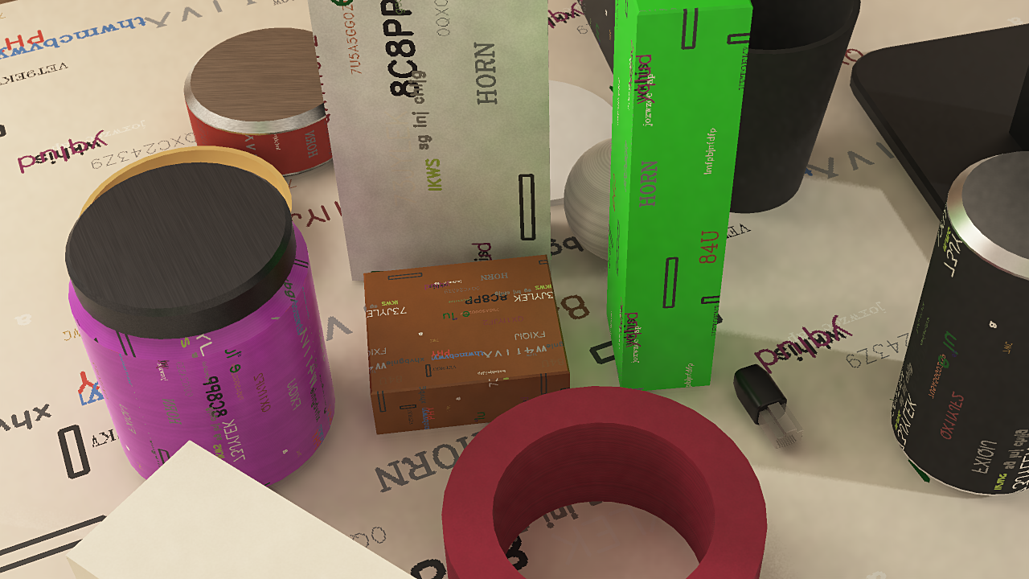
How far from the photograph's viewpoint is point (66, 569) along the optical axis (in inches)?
20.08

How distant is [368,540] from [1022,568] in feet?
0.796

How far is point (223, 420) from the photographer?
49.3 centimetres

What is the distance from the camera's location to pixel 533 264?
1.903 ft

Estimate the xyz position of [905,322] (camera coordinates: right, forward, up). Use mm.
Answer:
(169, 586, -14)

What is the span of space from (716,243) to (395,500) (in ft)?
0.520

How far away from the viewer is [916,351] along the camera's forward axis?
503 millimetres

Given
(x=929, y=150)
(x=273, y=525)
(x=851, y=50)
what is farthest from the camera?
(x=851, y=50)

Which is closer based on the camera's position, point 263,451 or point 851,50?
point 263,451

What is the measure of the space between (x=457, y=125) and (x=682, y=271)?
0.110 metres

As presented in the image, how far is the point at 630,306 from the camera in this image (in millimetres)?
526

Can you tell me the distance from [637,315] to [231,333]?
0.518 feet

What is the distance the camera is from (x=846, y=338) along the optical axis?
1.905 feet

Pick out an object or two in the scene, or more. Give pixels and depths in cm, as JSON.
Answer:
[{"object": "plug", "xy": [767, 405], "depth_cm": 54.1}, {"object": "can", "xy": [262, 99], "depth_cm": 65.3}]

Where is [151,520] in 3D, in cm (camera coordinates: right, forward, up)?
(-11.7, 43.8, -7.4)

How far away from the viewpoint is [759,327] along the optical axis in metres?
0.587

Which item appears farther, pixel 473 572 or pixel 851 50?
pixel 851 50

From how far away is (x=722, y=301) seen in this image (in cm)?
59.8
